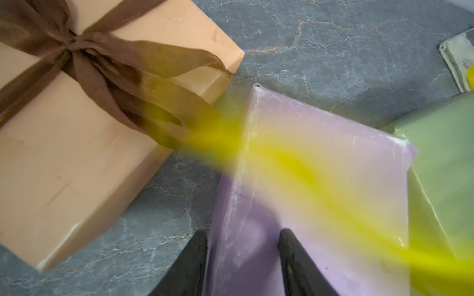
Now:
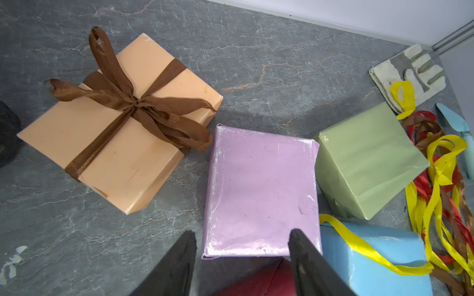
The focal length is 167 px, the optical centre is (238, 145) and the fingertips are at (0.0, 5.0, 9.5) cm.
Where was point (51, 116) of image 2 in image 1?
out of view
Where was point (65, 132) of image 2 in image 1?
out of view
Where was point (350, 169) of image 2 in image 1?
[440, 191]
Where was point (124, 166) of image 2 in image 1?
[41, 172]
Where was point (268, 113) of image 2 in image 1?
[304, 93]
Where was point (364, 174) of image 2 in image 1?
[459, 201]
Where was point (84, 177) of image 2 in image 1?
out of view
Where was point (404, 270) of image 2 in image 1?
out of view
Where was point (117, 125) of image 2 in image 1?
[28, 85]
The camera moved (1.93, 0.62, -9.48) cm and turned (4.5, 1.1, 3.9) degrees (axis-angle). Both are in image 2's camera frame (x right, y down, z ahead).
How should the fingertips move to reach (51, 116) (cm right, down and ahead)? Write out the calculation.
Match in image 1: out of view, so can't triangulate
Depth by eye ≈ 17.1 cm
Right of the camera ≈ -19.3 cm
Down from the camera ≈ -2.8 cm
From the fingertips = (right, down, depth) − fingertips = (-19.3, -2.8, 17.1) − (0.0, 5.0, 9.5) = (-19.3, -7.8, 7.6) cm
Would closing now pinch that exact spot? no
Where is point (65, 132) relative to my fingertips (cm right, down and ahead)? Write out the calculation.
Match in image 1: out of view, so can't triangulate
Depth by eye ≈ 17.1 cm
Right of the camera ≈ -17.9 cm
Down from the camera ≈ -1.3 cm
From the fingertips = (right, down, depth) − fingertips = (-17.9, -1.3, 17.1) − (0.0, 5.0, 9.5) = (-17.9, -6.3, 7.6) cm
Would closing now pinch that exact spot? no
